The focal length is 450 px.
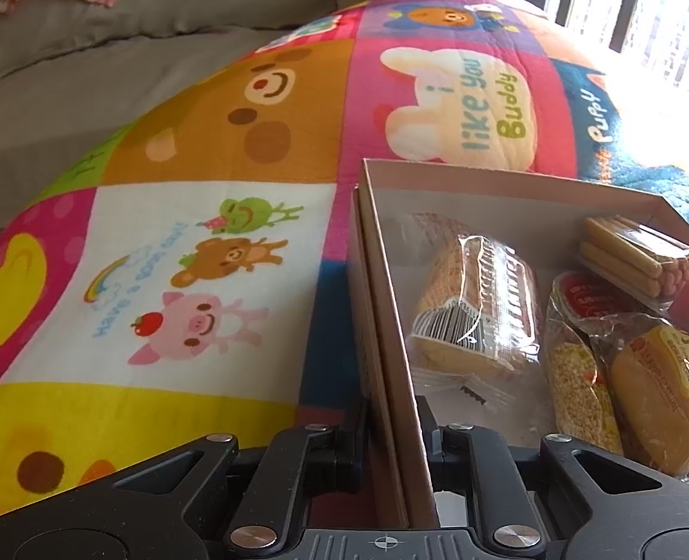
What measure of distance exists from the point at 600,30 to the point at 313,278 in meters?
3.29

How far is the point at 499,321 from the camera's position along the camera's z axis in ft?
0.57

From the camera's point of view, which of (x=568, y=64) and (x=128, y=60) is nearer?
(x=568, y=64)

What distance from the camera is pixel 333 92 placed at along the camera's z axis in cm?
34.2

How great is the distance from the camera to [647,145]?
1.126 feet

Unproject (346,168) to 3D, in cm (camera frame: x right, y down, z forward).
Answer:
(0.1, -8.4, 33.4)

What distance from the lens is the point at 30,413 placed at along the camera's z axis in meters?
0.18

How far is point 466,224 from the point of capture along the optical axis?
0.23 meters

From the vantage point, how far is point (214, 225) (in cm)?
31.0

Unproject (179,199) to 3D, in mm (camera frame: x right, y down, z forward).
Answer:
(-125, -61, 318)

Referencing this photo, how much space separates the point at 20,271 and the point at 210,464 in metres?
0.33

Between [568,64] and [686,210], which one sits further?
[568,64]

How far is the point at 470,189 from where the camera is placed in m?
0.22

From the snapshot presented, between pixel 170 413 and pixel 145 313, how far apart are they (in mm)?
73

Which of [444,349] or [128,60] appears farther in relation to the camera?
[128,60]

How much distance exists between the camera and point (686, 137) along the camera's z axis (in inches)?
13.90

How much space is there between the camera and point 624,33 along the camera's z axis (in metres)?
2.16

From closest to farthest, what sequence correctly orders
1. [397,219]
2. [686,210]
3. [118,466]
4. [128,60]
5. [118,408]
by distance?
[118,466]
[118,408]
[397,219]
[686,210]
[128,60]

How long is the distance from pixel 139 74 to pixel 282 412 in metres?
0.82

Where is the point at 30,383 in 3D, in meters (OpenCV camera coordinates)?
(-0.173, 0.053, 0.195)

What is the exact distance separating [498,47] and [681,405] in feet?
1.27

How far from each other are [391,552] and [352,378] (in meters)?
0.14

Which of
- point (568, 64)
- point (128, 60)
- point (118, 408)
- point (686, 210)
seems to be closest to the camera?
point (118, 408)
